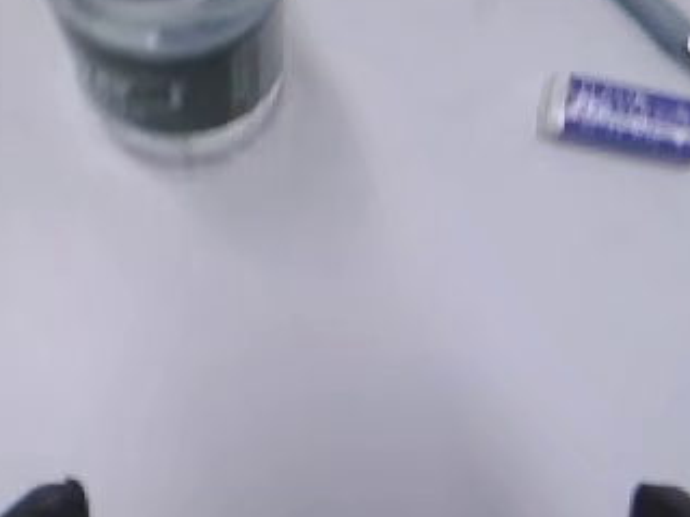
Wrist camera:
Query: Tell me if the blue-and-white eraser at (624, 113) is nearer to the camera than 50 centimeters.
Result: Yes
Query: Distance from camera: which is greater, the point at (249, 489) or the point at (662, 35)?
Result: point at (662, 35)
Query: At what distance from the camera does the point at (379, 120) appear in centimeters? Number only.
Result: 32.1
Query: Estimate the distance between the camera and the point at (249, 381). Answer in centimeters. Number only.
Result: 29.5
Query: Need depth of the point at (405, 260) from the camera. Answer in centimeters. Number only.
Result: 30.9
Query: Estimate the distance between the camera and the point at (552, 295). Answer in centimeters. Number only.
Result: 30.9
